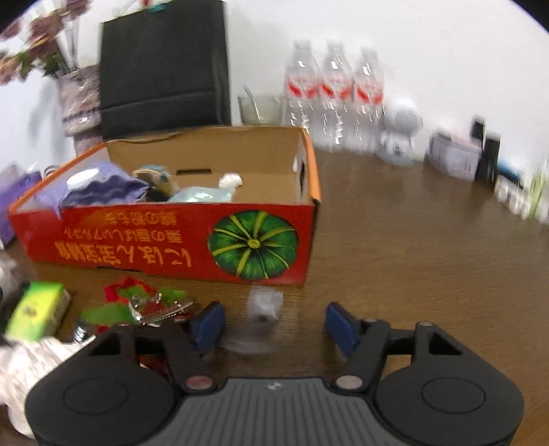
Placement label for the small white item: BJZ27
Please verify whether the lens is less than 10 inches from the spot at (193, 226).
Yes
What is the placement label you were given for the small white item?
The placement label for the small white item is BJZ27.
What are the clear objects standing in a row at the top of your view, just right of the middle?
Plastic bottles
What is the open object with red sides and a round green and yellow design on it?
It is a red box.
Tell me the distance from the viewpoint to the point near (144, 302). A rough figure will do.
5 inches
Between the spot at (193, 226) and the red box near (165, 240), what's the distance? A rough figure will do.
1 inch
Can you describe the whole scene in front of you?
A dark brown wooden table holds an open red box with some items inside, and wrapped packets and other small things lie in front of it on the left. Clear bottles with red labels, a glass and other objects stand along the back against a white wall. The dark gripper fingers are at the bottom of the view.
